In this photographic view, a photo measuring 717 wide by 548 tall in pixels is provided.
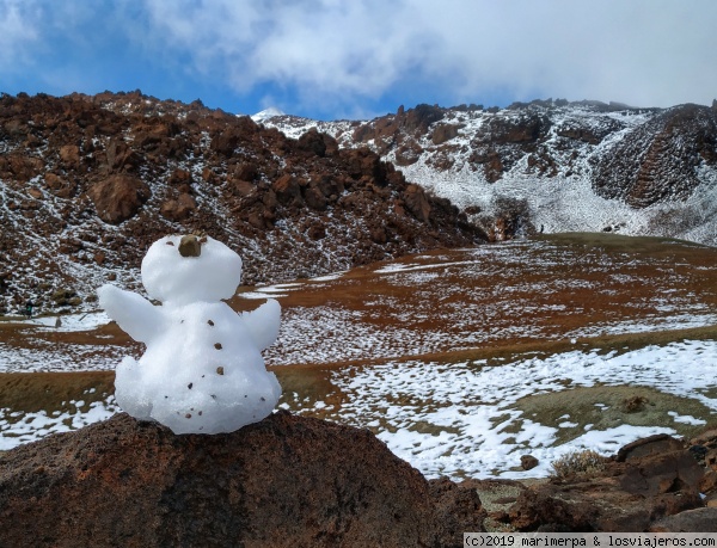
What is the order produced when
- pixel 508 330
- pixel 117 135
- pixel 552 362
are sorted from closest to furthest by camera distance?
1. pixel 552 362
2. pixel 508 330
3. pixel 117 135

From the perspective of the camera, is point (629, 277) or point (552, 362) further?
point (629, 277)

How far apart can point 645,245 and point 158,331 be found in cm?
4772

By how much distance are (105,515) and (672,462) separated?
20.4 ft

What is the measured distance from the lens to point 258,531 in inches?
124

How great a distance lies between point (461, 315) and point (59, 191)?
27.9 meters

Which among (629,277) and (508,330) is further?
(629,277)

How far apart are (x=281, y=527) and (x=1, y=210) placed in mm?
38141

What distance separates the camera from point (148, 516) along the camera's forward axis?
3.05m

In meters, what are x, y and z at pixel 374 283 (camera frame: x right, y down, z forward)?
(0.92, 0.54, 33.22)

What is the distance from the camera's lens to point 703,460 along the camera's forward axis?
7559 millimetres

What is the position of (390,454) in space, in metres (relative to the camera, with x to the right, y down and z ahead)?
(0.21, 1.17, 3.80)

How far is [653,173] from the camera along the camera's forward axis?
7938 cm

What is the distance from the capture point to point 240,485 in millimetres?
3191

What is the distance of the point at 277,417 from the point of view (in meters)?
3.52

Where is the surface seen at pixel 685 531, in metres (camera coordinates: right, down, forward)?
(2.53, 2.00, 4.52)

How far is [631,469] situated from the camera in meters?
6.78

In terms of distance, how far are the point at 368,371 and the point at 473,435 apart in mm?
5015

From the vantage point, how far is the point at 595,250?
4291 centimetres

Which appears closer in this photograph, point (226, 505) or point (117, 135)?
point (226, 505)

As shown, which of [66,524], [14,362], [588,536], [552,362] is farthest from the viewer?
[14,362]

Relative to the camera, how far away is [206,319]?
3.43 m

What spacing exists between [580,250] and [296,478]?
43.3m
